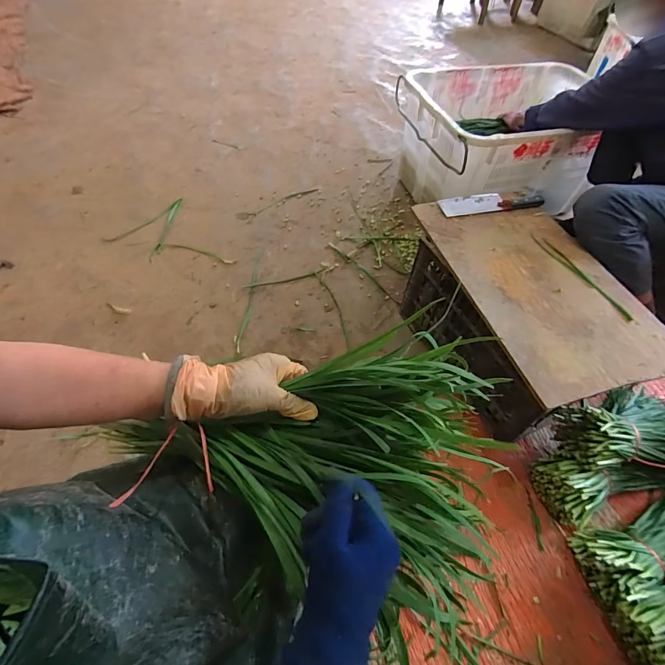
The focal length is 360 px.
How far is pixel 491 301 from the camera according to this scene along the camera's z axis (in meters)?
0.727

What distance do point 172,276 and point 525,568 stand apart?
45.47 inches

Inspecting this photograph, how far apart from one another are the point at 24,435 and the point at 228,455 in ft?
2.273

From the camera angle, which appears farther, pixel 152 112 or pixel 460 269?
pixel 152 112

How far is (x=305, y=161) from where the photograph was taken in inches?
61.30

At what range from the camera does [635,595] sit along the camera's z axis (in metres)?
0.614

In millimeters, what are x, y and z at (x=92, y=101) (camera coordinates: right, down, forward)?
(-1164, -1122, 1777)

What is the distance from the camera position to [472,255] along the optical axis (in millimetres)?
806

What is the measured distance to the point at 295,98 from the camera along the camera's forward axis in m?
1.851

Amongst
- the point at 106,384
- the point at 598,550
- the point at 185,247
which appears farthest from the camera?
the point at 185,247

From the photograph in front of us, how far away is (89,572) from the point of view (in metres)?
0.273

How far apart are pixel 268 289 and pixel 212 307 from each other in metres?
0.171

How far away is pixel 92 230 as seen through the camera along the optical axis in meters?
1.213

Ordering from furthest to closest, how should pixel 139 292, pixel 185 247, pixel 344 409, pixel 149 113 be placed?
pixel 149 113 → pixel 185 247 → pixel 139 292 → pixel 344 409

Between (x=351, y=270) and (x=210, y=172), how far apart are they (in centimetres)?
76.9

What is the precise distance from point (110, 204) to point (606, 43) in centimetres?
245.2

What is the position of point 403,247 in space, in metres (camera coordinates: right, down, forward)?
(0.246, -0.294, 1.250)

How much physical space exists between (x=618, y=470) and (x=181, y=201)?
1482 mm

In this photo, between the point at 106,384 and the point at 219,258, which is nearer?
the point at 106,384

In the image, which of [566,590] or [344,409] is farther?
[566,590]

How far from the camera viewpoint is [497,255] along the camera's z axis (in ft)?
2.668

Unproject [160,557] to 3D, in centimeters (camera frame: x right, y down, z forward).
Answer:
(-15.4, 20.2, 32.5)

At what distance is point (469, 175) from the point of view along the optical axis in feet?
3.549
